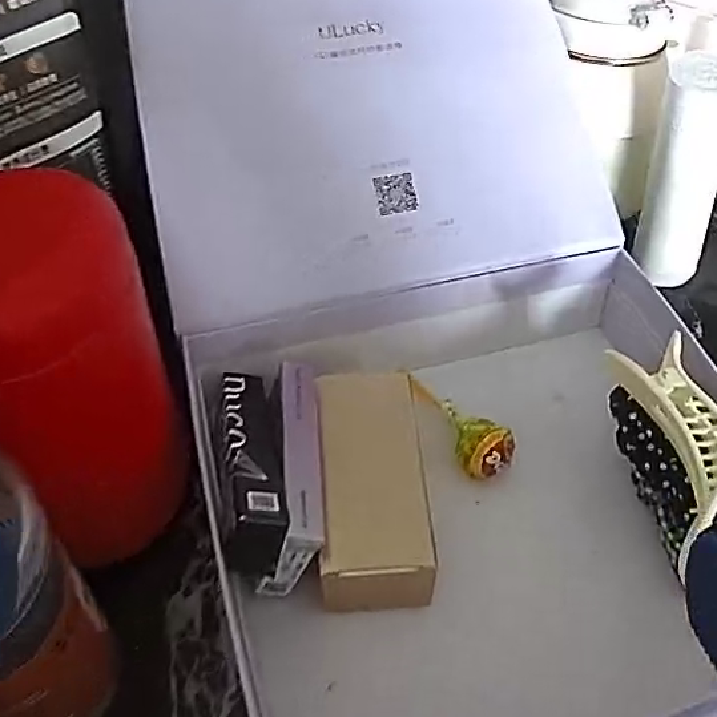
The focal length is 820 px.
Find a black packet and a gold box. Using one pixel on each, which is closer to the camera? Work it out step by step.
Black packet: at (248, 406), depth ≈ 35.2 cm
Gold box: at (381, 544), depth ≈ 29.8 cm
Compare the depths: 29.8 < 35.2
Closer: gold box
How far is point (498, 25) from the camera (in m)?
0.410
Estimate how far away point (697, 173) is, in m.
0.408
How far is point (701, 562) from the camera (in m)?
0.103
